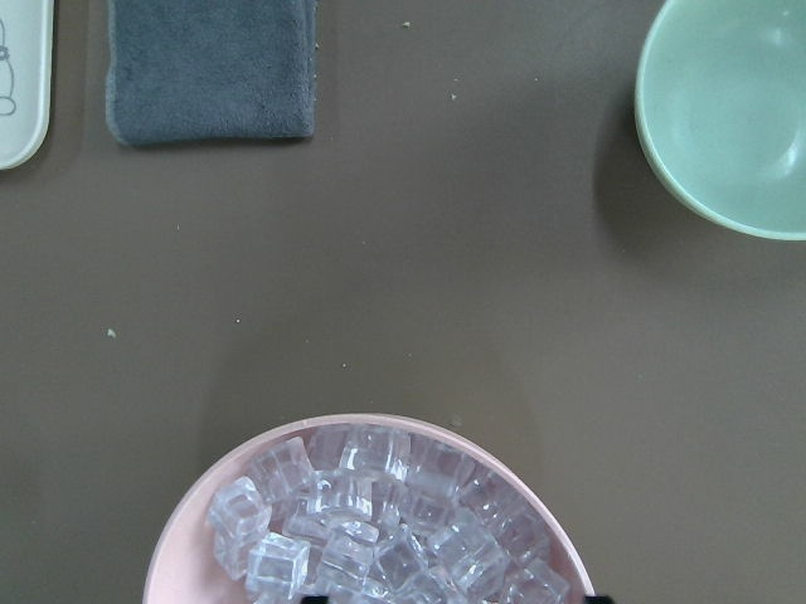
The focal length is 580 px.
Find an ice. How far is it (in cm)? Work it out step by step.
Location: (375, 449)
Endpoints: (345, 443), (408, 457)
Size in pixels = √((408 − 345)² + (457 − 443)²) = 65 px
Actual size ≈ 2.9 cm
Depth = focal length × actual size ÷ size in pixels = 580 × 2.9 ÷ 65 = 25.9 cm
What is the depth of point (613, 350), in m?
0.32
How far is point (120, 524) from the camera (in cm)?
36.8
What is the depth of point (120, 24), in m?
0.35
